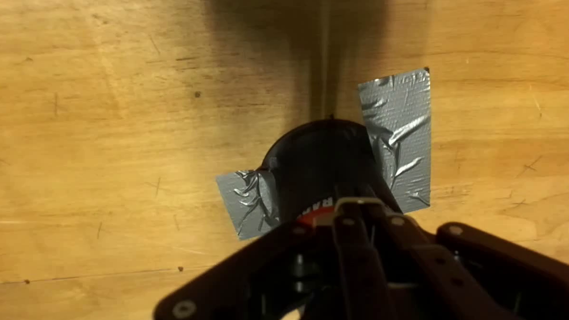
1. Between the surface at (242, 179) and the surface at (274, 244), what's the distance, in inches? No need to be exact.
Approximately 6 inches.
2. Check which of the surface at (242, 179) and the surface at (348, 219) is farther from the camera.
The surface at (242, 179).
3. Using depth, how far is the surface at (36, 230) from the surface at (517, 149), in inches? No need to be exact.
Approximately 15 inches.
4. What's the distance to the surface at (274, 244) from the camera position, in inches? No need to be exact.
Approximately 4 inches.
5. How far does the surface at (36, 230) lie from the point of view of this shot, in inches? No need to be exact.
Approximately 11 inches.
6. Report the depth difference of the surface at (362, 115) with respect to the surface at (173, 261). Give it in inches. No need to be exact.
Approximately -3 inches.
